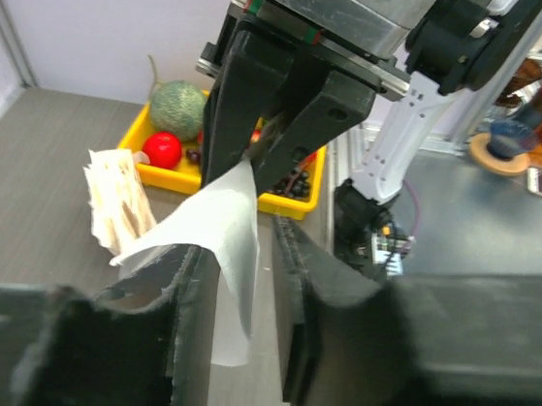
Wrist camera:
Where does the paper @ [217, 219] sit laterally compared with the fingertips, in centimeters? left: 1.0 centimeters
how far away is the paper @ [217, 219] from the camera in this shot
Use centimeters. around 13.3 centimeters
